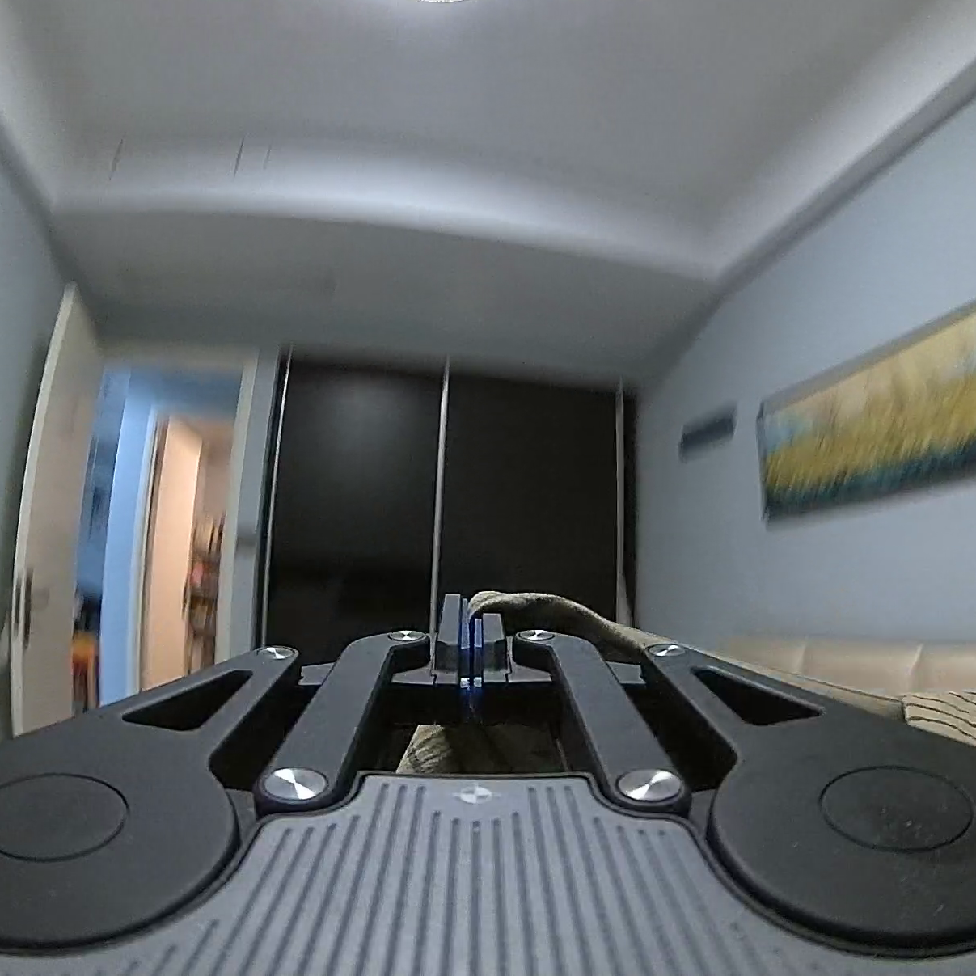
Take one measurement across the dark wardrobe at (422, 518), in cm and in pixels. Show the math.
Actual size ≈ 161.9 cm
Endpoints: (268, 507), (621, 534)
Apparent size = √((621 - 268)² + (534 - 507)²) = 354 px
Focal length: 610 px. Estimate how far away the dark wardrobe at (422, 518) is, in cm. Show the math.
Depth = focal length × actual size / apparent size = 610 × 161.9 / 354 = 279.0 cm
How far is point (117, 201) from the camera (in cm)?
173.5
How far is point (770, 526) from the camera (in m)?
1.923
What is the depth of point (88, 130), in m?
1.664
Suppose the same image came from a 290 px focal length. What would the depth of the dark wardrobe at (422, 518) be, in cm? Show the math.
Depth = focal length × actual size / apparent size = 290 × 161.9 / 354 = 132.6 cm
